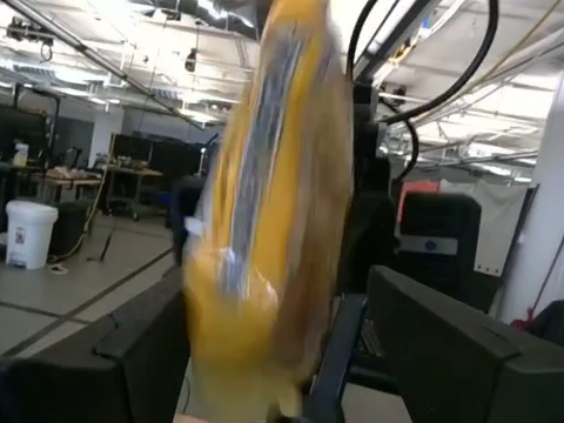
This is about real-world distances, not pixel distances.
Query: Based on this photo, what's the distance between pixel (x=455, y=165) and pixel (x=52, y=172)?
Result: Roughly 523.0 centimeters.
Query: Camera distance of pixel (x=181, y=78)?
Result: Roughly 529.8 centimeters from the viewpoint.
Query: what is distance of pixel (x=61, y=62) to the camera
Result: Its depth is about 505.0 centimeters.
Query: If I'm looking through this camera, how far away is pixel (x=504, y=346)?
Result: 6.5 centimeters from the camera.
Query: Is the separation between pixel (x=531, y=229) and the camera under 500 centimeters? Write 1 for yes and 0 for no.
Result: 1
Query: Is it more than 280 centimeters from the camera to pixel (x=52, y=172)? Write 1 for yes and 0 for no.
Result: 1
